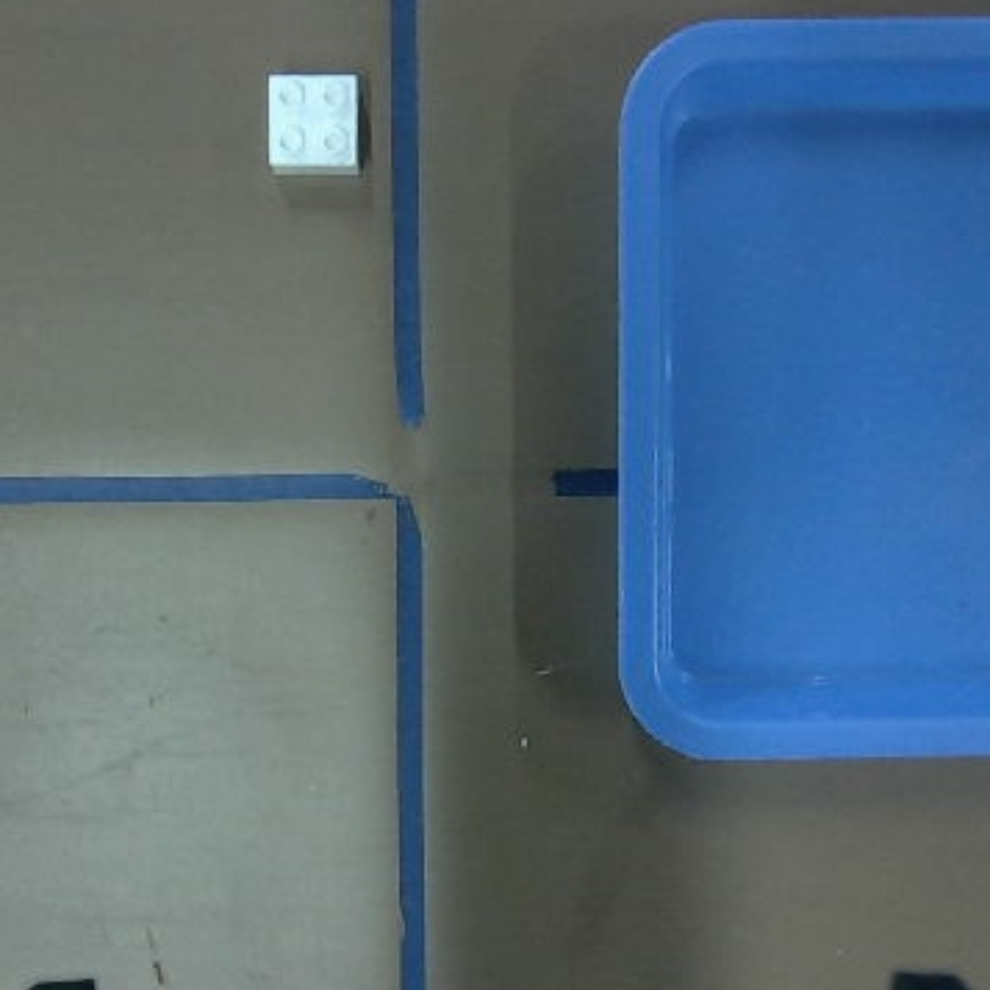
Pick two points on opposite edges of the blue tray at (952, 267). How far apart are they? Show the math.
True size: about 26.2 cm
Edges: (951, 20), (951, 752)
Size in pixels = 752 - 20 = 732 px
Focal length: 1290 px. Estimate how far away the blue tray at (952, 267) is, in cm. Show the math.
Depth = focal length * true size / size in pixels = 1290 * 26.2 / 732 = 46.2 cm
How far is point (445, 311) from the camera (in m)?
0.49
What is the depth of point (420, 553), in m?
0.50
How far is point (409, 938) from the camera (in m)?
0.52
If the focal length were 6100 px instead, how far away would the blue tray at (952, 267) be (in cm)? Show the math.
Depth = focal length * true size / size in pixels = 6100 * 26.2 / 732 = 218.3 cm
